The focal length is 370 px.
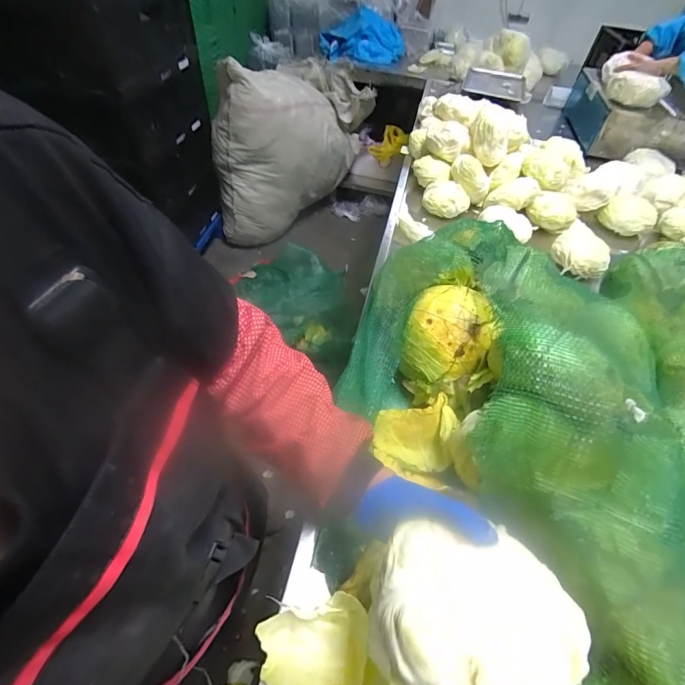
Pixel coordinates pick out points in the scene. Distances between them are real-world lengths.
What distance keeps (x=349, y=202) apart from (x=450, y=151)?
49.33 inches

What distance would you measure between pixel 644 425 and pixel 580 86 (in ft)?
4.96

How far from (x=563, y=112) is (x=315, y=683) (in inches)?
75.56

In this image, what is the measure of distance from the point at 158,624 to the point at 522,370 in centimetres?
42.2

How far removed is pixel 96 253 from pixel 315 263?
1.69 meters

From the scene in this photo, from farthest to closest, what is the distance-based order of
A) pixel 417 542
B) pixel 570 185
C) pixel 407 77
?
pixel 407 77 → pixel 570 185 → pixel 417 542

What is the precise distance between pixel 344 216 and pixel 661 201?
5.027 feet

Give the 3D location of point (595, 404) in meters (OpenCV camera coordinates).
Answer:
(0.272, 0.067, 0.396)

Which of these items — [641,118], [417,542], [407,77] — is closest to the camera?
[417,542]

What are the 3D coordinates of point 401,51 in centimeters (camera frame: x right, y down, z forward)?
(26.9, -133.5, 168.7)

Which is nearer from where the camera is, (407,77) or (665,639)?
(665,639)

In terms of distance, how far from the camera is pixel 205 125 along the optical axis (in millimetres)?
1532

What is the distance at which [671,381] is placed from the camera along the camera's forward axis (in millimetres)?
534

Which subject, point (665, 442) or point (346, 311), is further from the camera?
point (346, 311)

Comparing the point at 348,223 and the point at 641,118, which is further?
the point at 348,223

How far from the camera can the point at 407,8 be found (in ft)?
5.61

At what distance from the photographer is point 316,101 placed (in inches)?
66.84

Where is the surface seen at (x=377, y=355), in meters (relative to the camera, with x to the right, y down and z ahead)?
(0.057, 0.022, 0.604)

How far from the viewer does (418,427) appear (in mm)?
578

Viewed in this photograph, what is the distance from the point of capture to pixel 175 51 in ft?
4.14

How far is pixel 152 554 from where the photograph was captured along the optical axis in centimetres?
25.1

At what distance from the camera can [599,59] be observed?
53.63 inches

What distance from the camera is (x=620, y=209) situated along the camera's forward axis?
3.253ft
